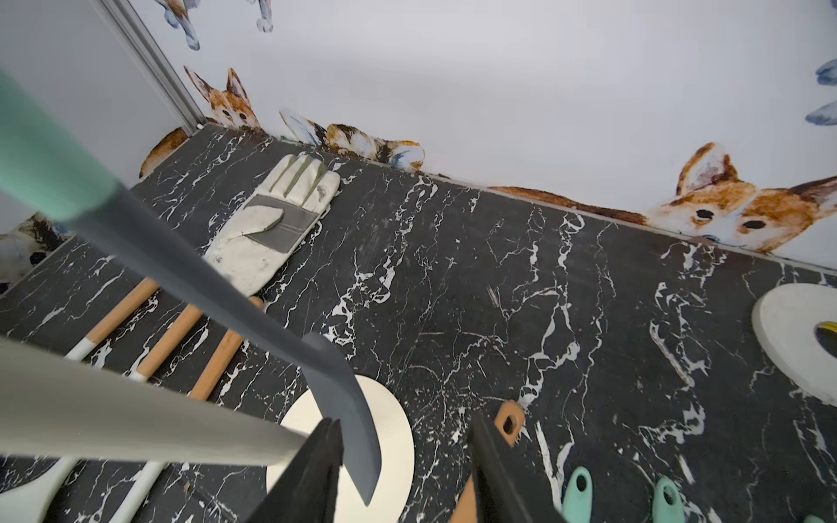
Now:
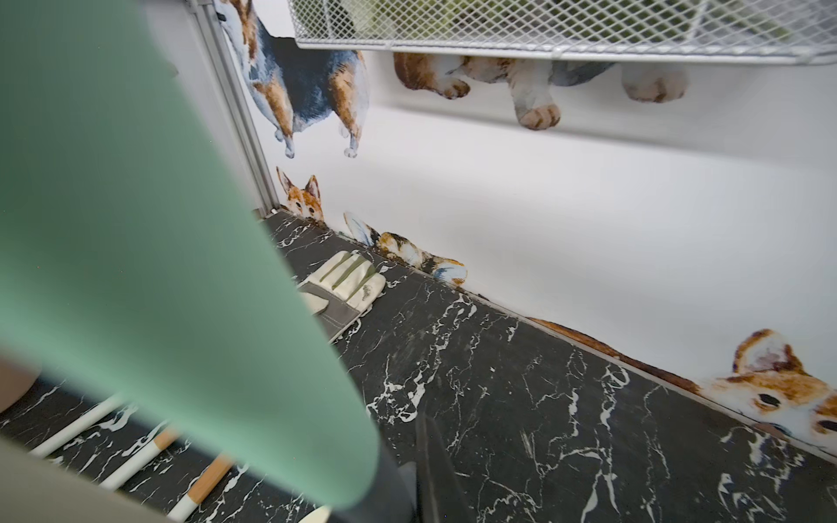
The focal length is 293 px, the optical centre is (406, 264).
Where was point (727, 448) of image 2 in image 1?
[665, 262]
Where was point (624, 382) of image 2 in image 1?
[580, 226]
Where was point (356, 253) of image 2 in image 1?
[303, 154]
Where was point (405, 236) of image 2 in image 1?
[353, 125]
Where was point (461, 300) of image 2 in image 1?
[421, 182]
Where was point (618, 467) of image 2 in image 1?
[572, 297]
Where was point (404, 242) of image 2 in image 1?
[353, 132]
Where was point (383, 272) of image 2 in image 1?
[337, 169]
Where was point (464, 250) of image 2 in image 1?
[417, 127]
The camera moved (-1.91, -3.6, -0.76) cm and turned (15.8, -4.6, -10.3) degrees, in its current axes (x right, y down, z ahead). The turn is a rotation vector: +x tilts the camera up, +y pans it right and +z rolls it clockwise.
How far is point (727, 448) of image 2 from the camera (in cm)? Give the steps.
In image 1: (665, 262)
Lens distortion: small, but non-square pixels can throw off triangulation
Depth ≈ 30.9 cm
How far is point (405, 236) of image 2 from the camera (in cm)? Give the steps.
In image 1: (353, 125)
Lens distortion: small, but non-square pixels can throw off triangulation
Depth ≈ 53.7 cm
